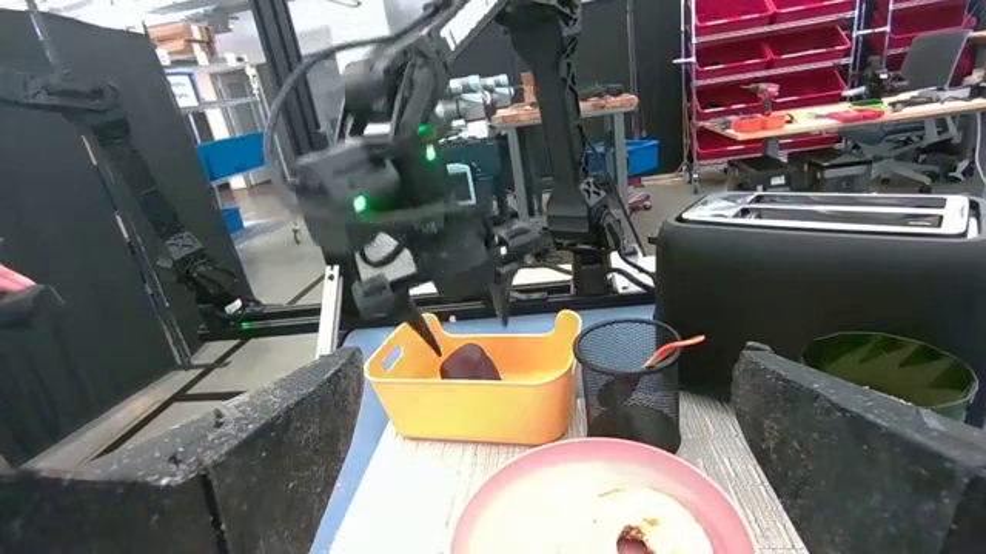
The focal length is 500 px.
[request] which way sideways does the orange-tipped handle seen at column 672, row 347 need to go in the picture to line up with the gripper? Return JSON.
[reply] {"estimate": "left"}
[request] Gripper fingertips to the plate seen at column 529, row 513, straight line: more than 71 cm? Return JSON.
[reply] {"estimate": false}
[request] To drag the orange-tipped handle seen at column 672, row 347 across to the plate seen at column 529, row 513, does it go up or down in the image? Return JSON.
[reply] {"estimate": "down"}
